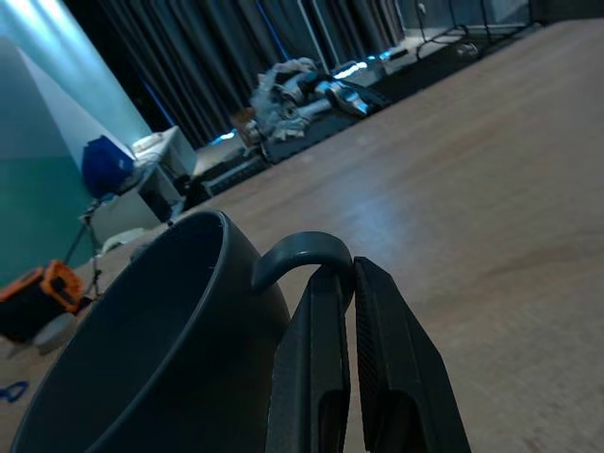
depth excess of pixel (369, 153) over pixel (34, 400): 36 cm.
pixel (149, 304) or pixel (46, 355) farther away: Pixel (46, 355).
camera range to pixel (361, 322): 9 cm.
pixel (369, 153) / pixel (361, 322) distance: 42 cm.
